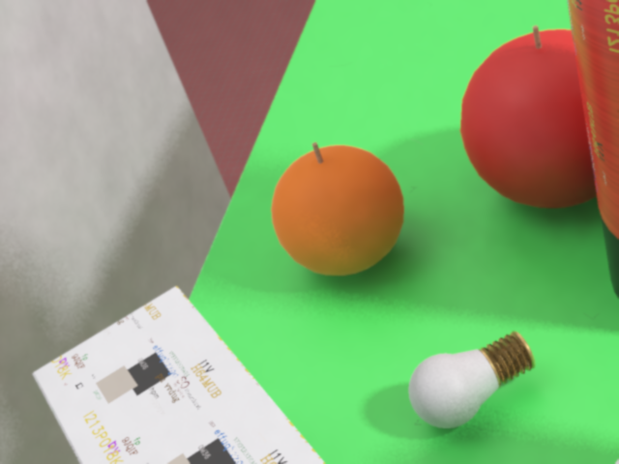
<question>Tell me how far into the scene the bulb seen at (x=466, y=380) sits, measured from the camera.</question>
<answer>About 0.390 m</answer>
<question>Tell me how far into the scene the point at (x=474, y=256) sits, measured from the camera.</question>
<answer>About 0.477 m</answer>
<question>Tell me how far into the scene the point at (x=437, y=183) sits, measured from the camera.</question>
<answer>About 0.527 m</answer>
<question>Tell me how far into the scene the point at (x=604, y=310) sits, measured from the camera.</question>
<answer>About 0.428 m</answer>
